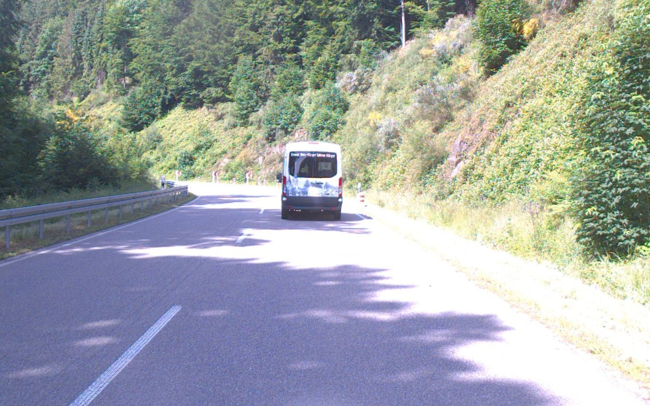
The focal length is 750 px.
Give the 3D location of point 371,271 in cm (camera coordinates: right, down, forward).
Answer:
(73, 102, 1181)

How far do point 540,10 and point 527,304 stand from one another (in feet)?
120

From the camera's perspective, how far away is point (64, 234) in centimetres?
1855

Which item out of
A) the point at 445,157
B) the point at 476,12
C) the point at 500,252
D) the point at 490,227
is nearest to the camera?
the point at 500,252

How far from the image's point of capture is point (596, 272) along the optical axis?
39.0 ft

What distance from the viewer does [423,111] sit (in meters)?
38.3

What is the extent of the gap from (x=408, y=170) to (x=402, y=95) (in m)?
24.5

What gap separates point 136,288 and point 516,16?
33.9 metres

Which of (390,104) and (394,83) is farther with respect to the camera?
(394,83)

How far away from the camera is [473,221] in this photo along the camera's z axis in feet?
66.3

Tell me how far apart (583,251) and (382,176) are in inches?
1378

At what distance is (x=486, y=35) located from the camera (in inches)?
1588

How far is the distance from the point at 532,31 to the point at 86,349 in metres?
36.7

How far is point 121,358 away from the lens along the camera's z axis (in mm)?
6228

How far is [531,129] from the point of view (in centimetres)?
2546

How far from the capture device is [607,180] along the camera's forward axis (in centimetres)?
1203

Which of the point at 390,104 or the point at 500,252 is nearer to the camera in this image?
the point at 500,252

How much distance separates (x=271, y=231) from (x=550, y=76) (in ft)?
44.8

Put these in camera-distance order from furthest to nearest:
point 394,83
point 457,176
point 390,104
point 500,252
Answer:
point 394,83
point 390,104
point 457,176
point 500,252

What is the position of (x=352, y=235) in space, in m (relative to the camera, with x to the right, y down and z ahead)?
(0.69, 0.77, 18.99)

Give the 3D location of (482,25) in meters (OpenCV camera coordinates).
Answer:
(8.58, -9.19, 40.65)

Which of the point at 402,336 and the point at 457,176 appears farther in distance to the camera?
the point at 457,176

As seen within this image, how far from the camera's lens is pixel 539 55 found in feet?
107
